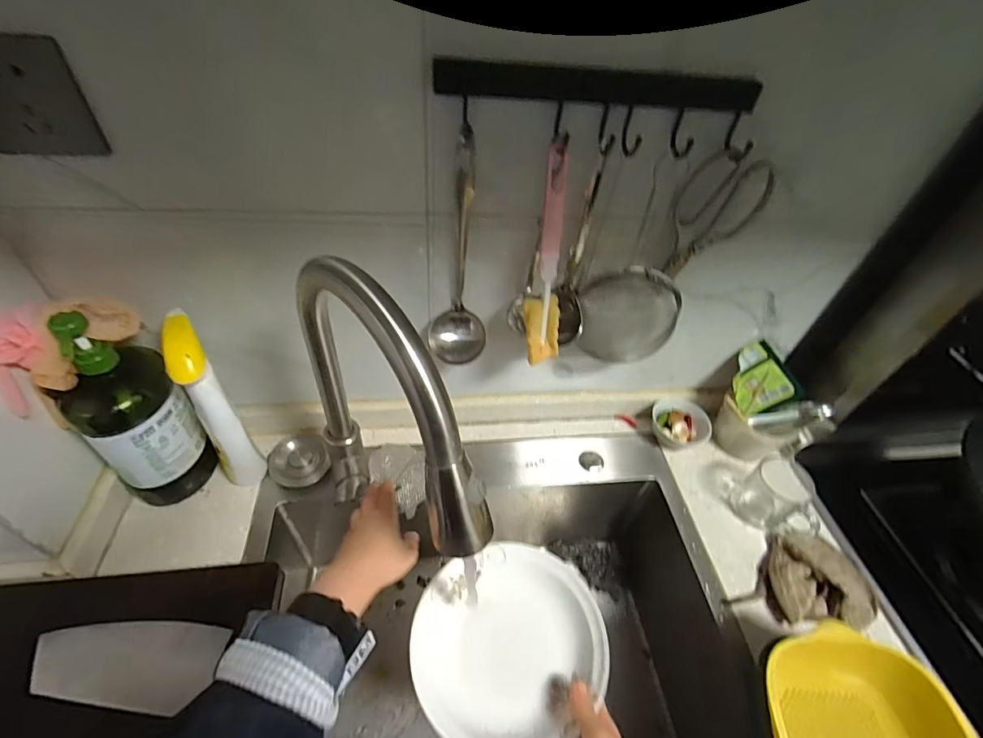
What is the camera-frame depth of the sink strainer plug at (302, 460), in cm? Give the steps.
Opposite edges: (266, 460), (330, 461)
Physical span across the view ≈ 8.7 cm
Span in the image = sqrt((330 - 266)^2 + (461 - 460)^2) = 64 px
Focal length ≈ 450 px
Distance = focal length * physical span / span in the image = 450 * 8.7 / 64 = 61.2 cm
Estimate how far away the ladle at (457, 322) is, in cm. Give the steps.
Opposite edges: (462, 124), (462, 364)
Physical span across the view ≈ 25.5 cm
Span in the image = 364 - 124 = 240 px
Distance = focal length * physical span / span in the image = 450 * 25.5 / 240 = 47.8 cm
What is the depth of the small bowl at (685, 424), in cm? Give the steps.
Opposite edges: (651, 424), (711, 424)
Physical span across the view ≈ 9.5 cm
Span in the image = 711 - 651 = 60 px
Distance = focal length * physical span / span in the image = 450 * 9.5 / 60 = 71.2 cm
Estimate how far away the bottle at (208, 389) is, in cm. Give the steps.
Opposite edges: (164, 319), (254, 486)
Physical span across the view ≈ 22.2 cm
Span in the image = sqrt((254 - 164)^2 + (486 - 319)^2) = 190 px
Distance = focal length * physical span / span in the image = 450 * 22.2 / 190 = 52.6 cm
